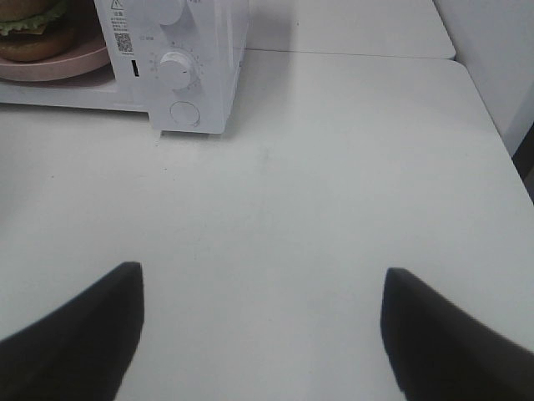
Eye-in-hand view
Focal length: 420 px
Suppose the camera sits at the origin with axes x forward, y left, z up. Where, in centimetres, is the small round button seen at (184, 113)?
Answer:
(49.4, 9.8, 8.6)
